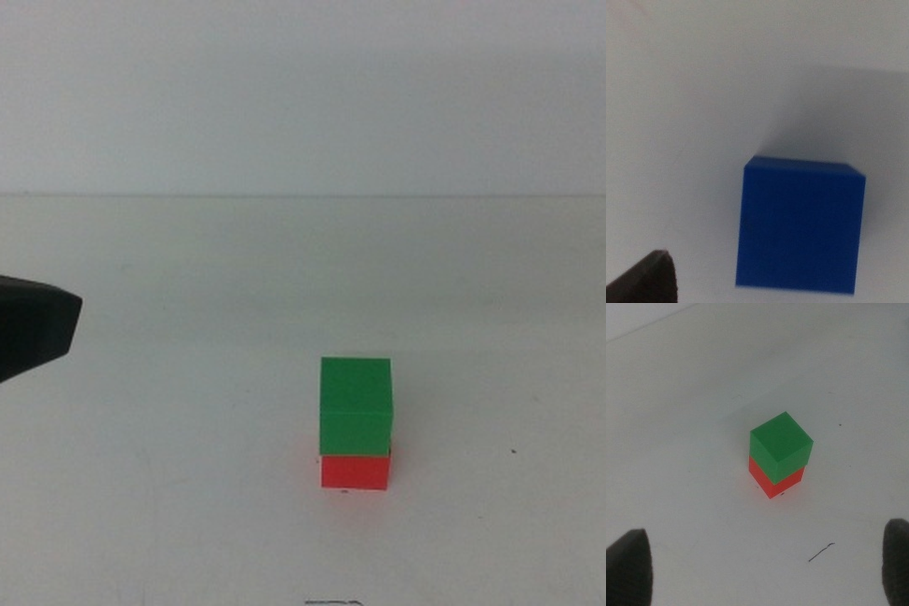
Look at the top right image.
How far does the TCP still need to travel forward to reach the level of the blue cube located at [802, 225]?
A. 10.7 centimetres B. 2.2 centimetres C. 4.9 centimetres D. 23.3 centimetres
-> C.
